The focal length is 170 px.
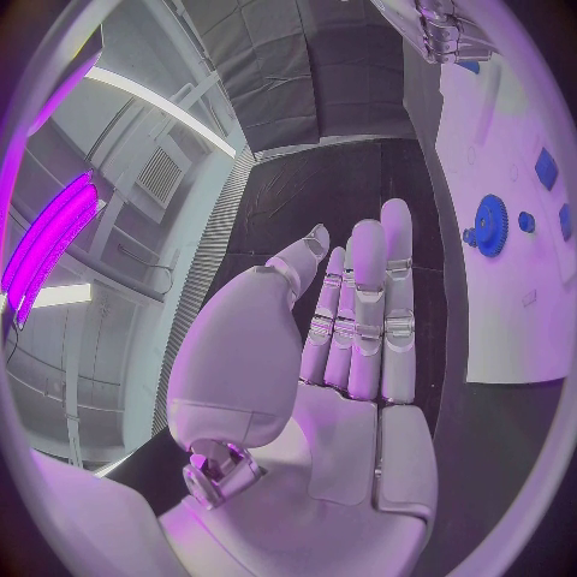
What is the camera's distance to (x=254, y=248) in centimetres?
104.5

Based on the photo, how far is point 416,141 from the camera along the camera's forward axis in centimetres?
73.1

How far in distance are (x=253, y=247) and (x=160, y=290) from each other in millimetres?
1238

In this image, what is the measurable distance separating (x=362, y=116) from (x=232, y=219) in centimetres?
118.3

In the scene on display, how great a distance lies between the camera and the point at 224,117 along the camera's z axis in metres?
2.019

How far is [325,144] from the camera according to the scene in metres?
1.060

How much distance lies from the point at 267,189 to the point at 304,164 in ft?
1.062

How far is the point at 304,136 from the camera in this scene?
1073mm

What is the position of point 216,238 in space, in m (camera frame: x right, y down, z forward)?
(-0.633, -0.353, 1.292)

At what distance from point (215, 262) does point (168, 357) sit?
81.2 centimetres

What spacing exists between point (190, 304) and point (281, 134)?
134.3 cm

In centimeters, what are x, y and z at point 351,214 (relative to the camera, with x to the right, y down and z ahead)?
(32.1, -32.4, 80.9)

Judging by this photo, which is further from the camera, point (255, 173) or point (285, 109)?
point (255, 173)

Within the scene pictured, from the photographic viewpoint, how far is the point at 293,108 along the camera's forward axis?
91.5cm

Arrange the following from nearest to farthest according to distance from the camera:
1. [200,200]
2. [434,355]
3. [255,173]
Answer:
[434,355] → [255,173] → [200,200]

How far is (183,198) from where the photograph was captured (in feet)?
5.899

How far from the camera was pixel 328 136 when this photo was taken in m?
1.040

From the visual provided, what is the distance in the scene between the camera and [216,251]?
1.239m

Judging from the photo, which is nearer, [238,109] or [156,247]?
[238,109]

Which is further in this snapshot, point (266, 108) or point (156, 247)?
point (156, 247)

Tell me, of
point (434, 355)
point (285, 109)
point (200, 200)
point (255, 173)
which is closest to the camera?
point (434, 355)

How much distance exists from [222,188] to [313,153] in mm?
989

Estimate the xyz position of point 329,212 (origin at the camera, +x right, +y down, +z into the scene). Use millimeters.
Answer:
(217, -352, 871)
